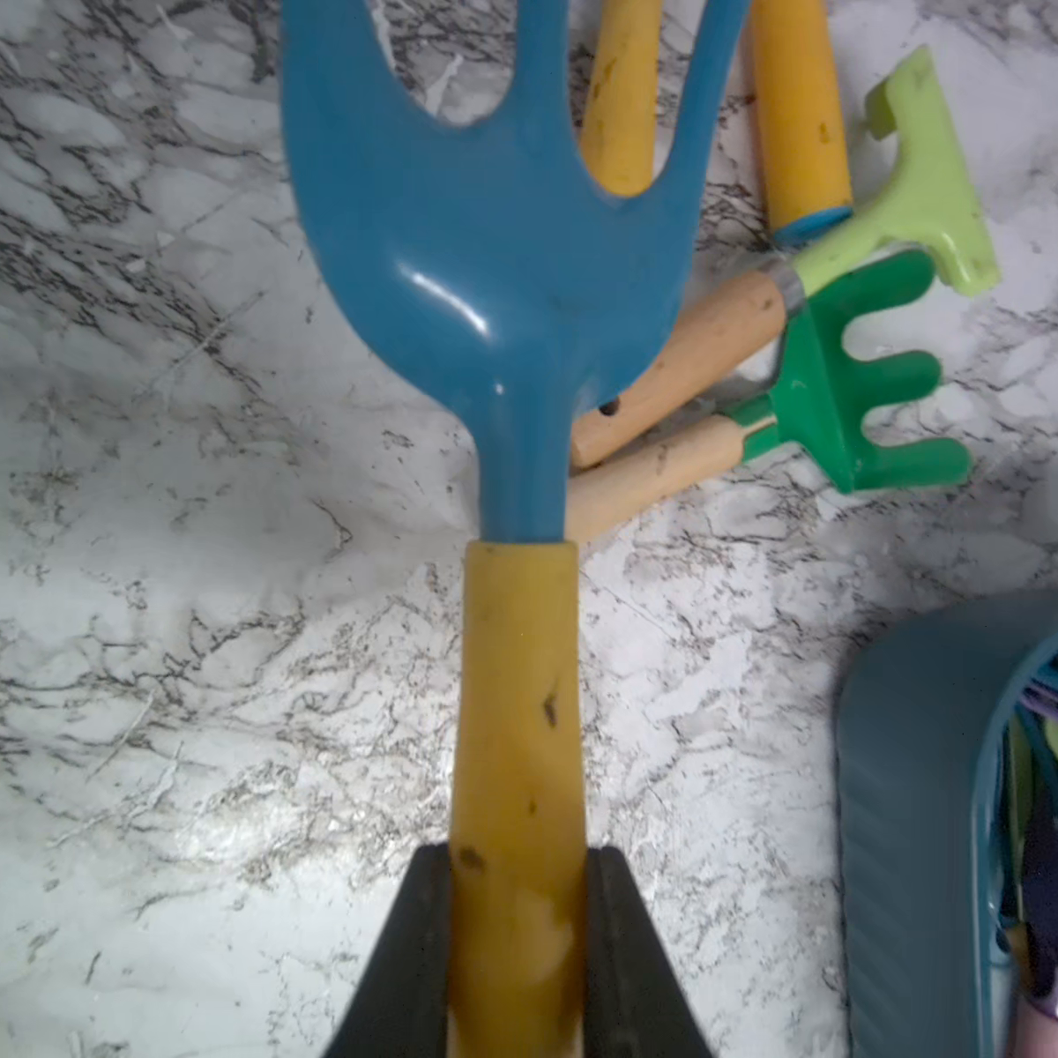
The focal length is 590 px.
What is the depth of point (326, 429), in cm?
17.2
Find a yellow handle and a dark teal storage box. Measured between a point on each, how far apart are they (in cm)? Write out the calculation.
Yellow handle: pixel (519, 824), depth ≈ 7.4 cm
Dark teal storage box: pixel (937, 681), depth ≈ 18.4 cm
Offset across the image ≈ 13.3 cm
Depth offset = 18.4 - 7.4 = 11.0 cm
Distance = √(offset across the image² + depth offset²) = √(13.3² + 11.0²) = 17.3 cm
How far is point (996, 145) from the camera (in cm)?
23.2
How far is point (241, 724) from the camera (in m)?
0.17
